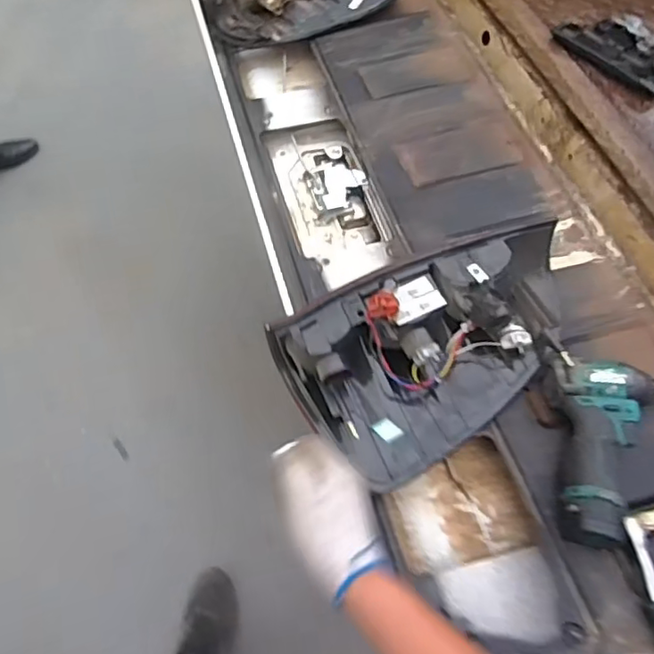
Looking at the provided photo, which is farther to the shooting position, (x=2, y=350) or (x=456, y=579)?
(x=2, y=350)

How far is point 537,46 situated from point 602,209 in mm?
323

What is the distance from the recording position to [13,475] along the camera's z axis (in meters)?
1.363

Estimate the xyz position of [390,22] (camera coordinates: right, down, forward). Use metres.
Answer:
(0.122, -0.582, 1.058)

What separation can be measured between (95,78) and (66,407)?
1527mm

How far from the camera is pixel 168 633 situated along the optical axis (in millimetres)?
1349

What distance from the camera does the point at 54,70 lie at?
2.186 metres

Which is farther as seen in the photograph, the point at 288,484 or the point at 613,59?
the point at 613,59

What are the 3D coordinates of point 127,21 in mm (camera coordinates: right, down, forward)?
(-898, -1382, 2343)

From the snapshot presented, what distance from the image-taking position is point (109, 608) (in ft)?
4.461

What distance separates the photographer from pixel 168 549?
4.554 feet

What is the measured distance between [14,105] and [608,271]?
208.4 cm

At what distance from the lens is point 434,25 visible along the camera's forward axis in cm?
106.8

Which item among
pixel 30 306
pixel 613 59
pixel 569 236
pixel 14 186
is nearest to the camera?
pixel 569 236

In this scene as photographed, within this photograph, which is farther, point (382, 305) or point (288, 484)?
point (382, 305)

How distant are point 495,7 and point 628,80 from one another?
0.280m

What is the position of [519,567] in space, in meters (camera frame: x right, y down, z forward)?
(0.199, 0.250, 0.709)

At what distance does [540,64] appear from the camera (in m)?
1.031

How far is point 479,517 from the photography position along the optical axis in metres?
0.787

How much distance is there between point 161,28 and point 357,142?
1.934 metres

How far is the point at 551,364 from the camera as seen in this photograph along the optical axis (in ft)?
2.531

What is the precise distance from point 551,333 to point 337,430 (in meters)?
0.292

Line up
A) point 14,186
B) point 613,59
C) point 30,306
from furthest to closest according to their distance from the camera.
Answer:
point 14,186, point 30,306, point 613,59
